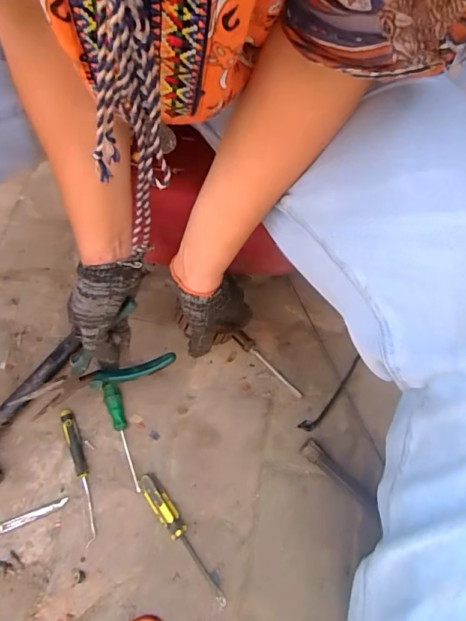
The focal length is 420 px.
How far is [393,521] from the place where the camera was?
33.4 centimetres

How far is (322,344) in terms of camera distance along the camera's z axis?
62.1 centimetres

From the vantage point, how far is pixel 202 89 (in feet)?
0.835

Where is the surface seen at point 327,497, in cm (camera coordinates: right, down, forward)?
(11.8, 23.4, 52.6)

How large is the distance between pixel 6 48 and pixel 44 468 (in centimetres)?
46.6

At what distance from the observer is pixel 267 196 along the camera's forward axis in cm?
36.7

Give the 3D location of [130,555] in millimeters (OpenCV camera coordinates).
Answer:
(-123, 293, 505)

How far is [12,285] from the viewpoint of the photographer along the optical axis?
65.3cm

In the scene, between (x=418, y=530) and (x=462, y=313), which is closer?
(x=462, y=313)

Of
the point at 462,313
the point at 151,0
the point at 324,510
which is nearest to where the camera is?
the point at 151,0

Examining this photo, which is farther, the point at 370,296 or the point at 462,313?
the point at 370,296

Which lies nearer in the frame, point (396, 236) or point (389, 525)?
point (396, 236)

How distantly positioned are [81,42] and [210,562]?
0.523 m

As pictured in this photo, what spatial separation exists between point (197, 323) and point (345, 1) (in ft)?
1.033

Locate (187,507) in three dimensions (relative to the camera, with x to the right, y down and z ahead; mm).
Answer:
(-57, 245, 524)

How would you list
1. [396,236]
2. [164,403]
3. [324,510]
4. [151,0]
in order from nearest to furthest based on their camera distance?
[151,0] → [396,236] → [324,510] → [164,403]

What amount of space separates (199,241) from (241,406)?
26.8cm

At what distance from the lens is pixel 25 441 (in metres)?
0.560

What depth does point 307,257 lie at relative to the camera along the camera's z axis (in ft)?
1.220

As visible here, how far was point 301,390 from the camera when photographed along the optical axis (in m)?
0.594

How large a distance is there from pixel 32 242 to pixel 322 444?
0.542m

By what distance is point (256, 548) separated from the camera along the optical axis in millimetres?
506

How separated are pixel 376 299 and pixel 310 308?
1.114 feet
